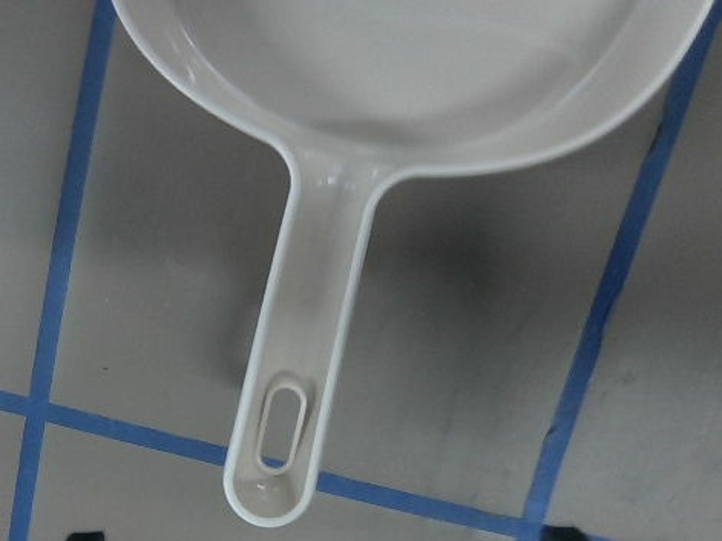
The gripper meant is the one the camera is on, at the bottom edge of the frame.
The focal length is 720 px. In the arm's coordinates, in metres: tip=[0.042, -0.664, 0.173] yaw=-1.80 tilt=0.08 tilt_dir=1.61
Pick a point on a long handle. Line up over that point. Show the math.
Long handle: at (299, 337)
Going straight down, the gripper lands at: (329, 416)
Offset right in the picture ≈ -0.010 m
Offset up in the picture ≈ 0.025 m
Picture right, in the arm's axes = (cos(yaw), sin(yaw)) = (cos(-1.80), sin(-1.80)) = (-0.227, -0.974)
Picture up, in the arm's axes = (-sin(yaw), cos(yaw)) = (0.974, -0.227)
Move = offset right · picture right + offset up · picture up = -0.010 · (-0.227, -0.974) + 0.025 · (0.974, -0.227) = (0.027, 0.004) m
Target = tip + move = (0.042, -0.664) + (0.027, 0.004) = (0.069, -0.660) m
Distance to move = √(0.027² + 0.004²) = 0.027 m
Lined up before the move (within 0.02 m)? 0.027 ≥ 0.02, so no
